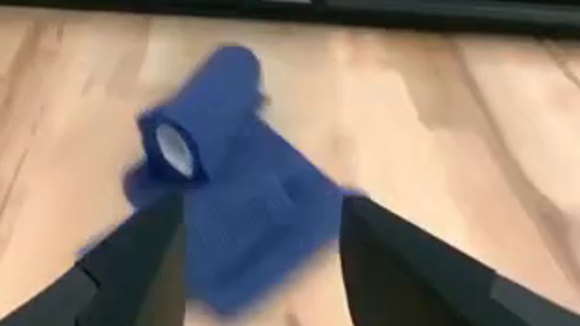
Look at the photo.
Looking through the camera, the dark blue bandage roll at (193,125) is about twelve inches away.
